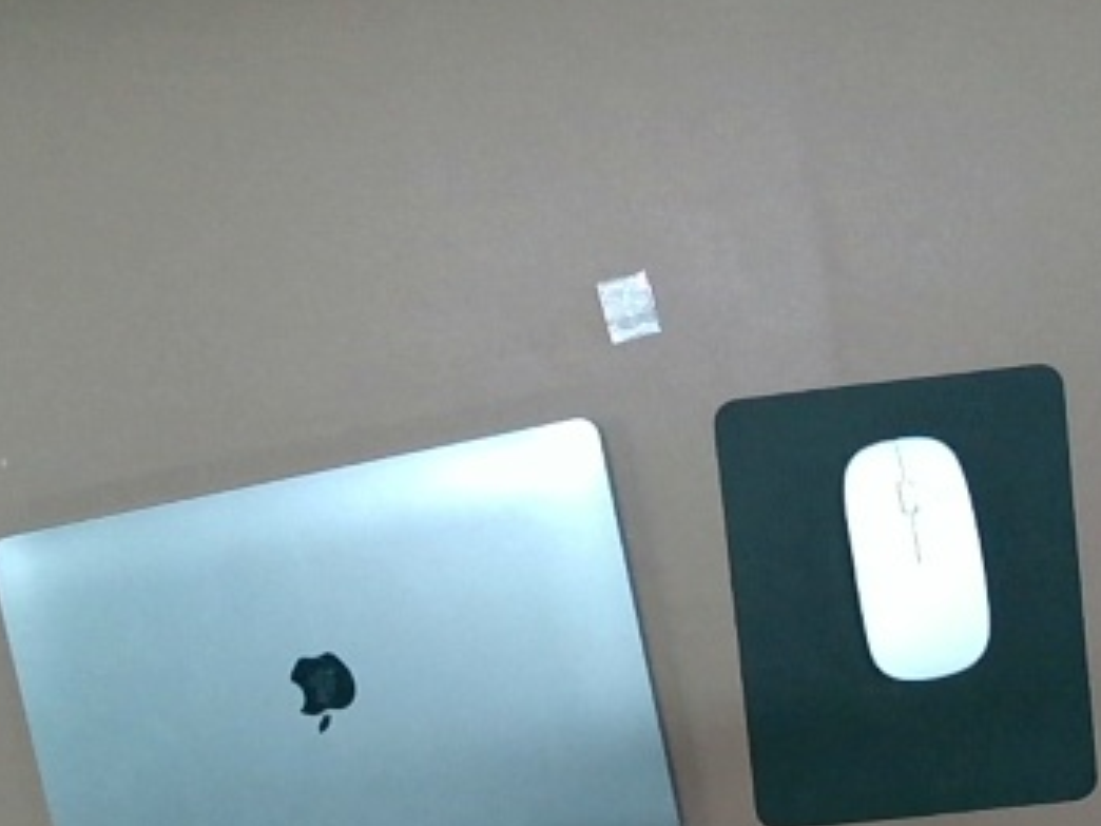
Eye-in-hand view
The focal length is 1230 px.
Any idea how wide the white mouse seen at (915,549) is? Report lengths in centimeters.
Somewhere near 5.9 cm.
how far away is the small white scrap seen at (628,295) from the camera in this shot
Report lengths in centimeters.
Around 57.5 cm.
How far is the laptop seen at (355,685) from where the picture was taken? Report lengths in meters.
About 0.586 m from the camera.
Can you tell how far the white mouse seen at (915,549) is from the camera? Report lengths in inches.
That's 22.7 in.
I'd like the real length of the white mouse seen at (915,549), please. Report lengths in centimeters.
That's around 11.5 cm.
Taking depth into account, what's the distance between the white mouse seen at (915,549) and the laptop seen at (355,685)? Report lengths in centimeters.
Looks like 27.3 cm.
